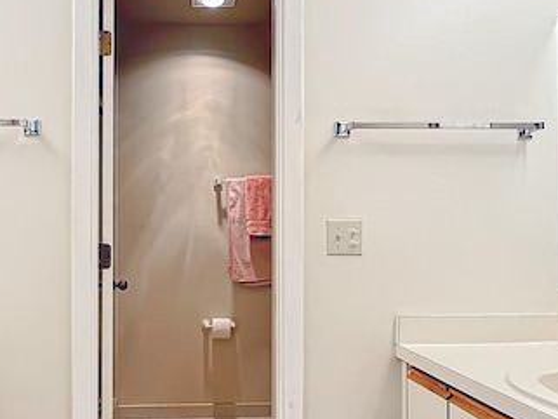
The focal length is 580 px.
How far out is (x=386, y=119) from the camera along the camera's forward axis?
1905 millimetres

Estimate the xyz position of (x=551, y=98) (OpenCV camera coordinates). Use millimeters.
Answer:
(844, -347, 2000)

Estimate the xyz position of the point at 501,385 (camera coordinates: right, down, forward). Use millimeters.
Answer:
(496, 401, 1402)

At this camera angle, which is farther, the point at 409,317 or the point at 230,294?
the point at 230,294

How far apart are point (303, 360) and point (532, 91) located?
112 cm

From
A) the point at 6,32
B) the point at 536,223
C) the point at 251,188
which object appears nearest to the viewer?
the point at 6,32

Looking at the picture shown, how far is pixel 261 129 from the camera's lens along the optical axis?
3439 mm

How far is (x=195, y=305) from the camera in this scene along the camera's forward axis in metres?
3.35

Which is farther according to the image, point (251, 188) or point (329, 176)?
point (251, 188)

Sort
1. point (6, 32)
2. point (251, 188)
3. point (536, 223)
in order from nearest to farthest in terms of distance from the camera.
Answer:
point (6, 32) → point (536, 223) → point (251, 188)

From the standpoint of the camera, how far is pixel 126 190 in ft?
10.7

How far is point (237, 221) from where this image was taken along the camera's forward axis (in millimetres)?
3308

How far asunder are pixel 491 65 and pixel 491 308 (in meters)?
0.77

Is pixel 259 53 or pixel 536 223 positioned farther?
pixel 259 53

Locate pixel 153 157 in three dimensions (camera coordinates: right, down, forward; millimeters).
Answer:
(-724, -298, 3286)

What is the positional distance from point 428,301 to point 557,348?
374mm

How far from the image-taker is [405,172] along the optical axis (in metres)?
1.91

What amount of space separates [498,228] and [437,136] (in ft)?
1.15

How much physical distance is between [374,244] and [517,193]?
1.58 feet

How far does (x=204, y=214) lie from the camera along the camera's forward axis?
3.35 metres

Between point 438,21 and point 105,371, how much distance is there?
5.06ft

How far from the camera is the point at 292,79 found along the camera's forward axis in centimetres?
184

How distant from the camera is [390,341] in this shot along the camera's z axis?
1886 mm
